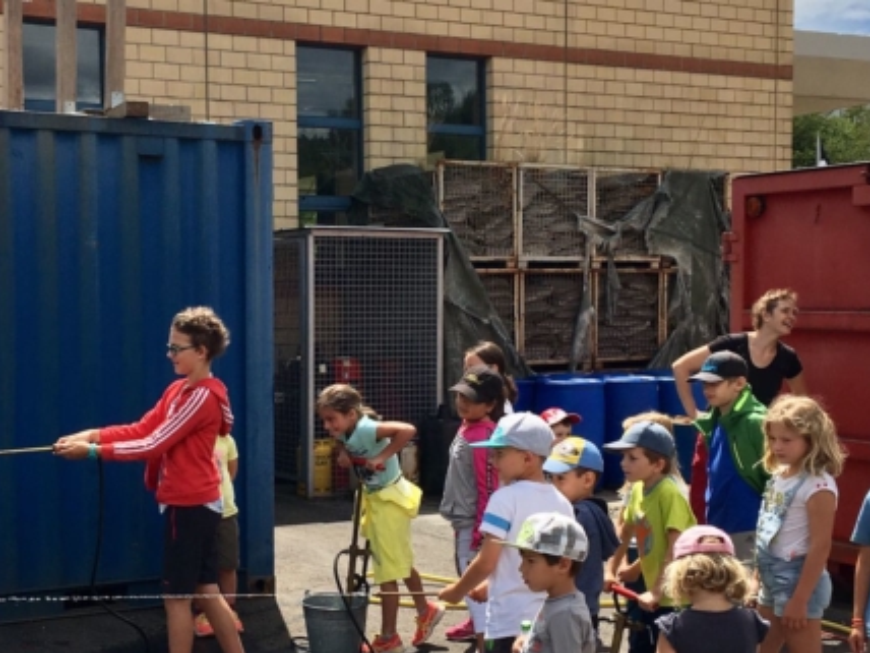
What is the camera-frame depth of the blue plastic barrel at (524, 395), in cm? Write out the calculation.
Edge pixels: (526, 376), (526, 410)
Real span across the view ≈ 32.6 cm
Span in the image = 410 - 376 = 34 px
Focal length ≈ 1520 px
Depth = focal length · real span / span in the image = 1520 · 32.6 / 34 = 1457.4 cm
